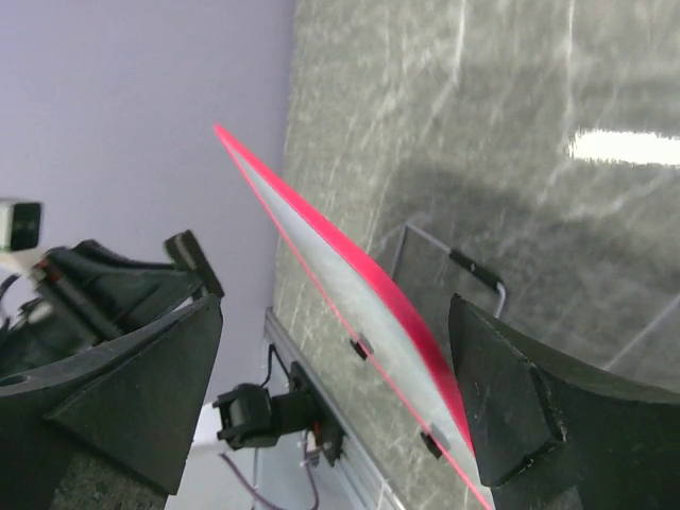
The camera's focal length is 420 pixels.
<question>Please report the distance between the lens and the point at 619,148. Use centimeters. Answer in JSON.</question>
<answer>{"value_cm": 24.8}</answer>
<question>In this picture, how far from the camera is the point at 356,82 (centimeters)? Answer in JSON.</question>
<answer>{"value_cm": 53.7}</answer>
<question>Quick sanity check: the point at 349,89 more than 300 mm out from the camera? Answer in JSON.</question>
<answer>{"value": true}</answer>
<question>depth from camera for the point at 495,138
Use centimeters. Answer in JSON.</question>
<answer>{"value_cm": 33.4}</answer>
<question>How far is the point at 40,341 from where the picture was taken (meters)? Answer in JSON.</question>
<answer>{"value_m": 0.347}</answer>
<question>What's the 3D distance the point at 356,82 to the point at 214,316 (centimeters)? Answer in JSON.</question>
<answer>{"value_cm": 46.7}</answer>
